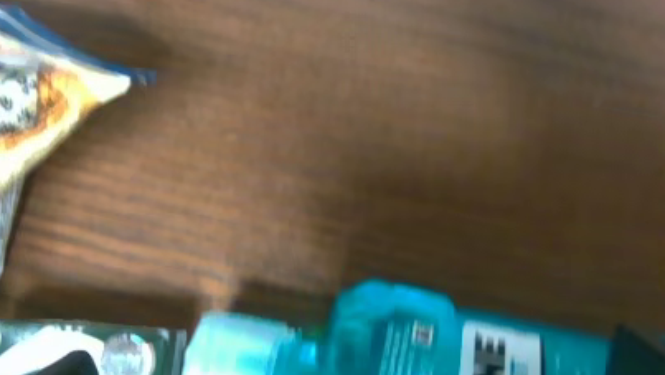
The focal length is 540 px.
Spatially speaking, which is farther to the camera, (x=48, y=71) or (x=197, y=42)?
(x=197, y=42)

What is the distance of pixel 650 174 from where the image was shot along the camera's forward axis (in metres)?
0.21

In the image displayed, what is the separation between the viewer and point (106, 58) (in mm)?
217

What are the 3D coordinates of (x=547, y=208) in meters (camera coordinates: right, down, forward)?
(0.082, 0.008, 0.204)

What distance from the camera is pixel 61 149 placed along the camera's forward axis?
0.680 feet

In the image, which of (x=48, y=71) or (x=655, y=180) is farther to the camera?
(x=655, y=180)

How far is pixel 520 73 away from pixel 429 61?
0.123 feet

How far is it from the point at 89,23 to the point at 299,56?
3.46 inches

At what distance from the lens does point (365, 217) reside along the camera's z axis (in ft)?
0.66

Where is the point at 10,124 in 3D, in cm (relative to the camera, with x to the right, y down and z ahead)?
(-8.4, -1.6, 13.9)

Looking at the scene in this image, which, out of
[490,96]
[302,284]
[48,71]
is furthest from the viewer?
[490,96]

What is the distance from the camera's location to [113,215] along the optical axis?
0.20 m

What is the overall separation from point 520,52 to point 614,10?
1.85 inches

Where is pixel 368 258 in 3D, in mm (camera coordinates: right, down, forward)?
(13, 26, 199)

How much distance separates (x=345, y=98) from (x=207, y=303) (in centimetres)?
9.5

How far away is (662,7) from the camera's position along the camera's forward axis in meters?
0.23

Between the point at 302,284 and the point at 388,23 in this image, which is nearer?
the point at 302,284

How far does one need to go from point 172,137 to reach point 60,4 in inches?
3.07

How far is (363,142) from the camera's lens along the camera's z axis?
0.688ft

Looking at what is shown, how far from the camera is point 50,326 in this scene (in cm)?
16.7

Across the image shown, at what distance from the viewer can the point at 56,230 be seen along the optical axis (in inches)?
7.85

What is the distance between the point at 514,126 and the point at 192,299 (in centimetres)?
14.0

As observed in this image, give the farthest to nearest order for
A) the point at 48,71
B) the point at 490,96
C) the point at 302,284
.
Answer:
the point at 490,96, the point at 302,284, the point at 48,71
